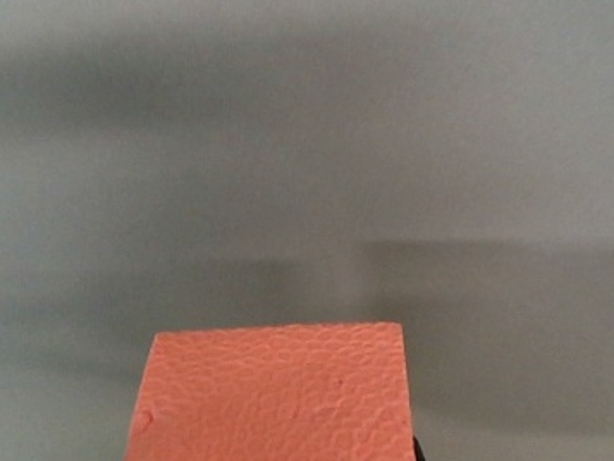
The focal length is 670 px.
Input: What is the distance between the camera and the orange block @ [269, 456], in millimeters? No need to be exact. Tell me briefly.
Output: Along the camera's viewing axis, the orange block @ [269, 456] is 125 mm out.
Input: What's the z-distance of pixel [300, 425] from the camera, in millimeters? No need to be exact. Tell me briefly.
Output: Pixel [300, 425] appears at a camera distance of 131 mm.
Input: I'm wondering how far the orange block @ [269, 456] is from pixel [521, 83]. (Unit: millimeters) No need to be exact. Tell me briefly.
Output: Pixel [521, 83] and the orange block @ [269, 456] sit about 129 mm from each other.
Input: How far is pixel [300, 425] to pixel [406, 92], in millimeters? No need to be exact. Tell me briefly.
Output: distance from pixel [300, 425] to pixel [406, 92] is roughly 111 mm
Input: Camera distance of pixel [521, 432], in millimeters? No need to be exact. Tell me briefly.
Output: In camera coordinates, pixel [521, 432] has a depth of 240 mm.
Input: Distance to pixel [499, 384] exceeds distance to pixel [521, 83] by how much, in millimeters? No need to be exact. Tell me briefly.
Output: The front-to-back separation from pixel [521, 83] back to pixel [499, 384] is 42 mm.
